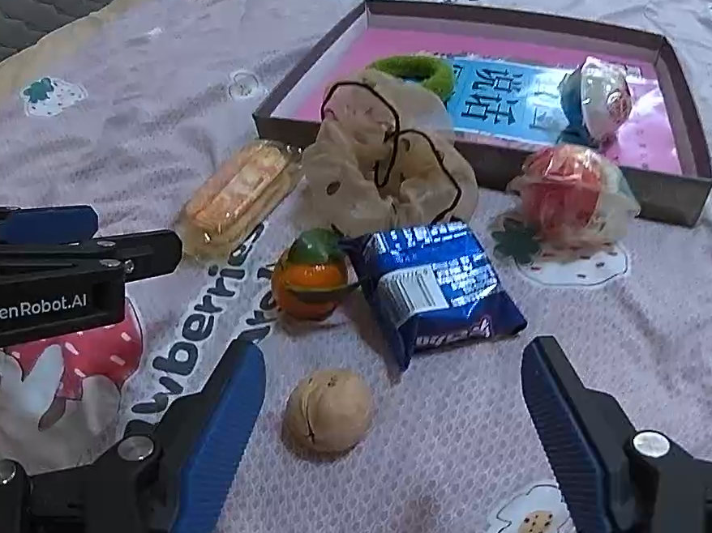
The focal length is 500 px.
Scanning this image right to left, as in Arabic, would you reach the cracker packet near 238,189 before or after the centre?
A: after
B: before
A
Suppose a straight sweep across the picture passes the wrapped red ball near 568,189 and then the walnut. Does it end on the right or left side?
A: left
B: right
A
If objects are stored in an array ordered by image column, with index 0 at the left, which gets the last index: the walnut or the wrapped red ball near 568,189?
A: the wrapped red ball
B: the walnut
A
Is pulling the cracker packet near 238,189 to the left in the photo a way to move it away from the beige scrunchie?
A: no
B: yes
B
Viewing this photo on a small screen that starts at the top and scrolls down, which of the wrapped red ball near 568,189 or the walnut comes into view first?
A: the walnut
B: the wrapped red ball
B
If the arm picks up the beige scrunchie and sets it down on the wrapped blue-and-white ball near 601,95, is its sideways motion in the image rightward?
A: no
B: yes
B
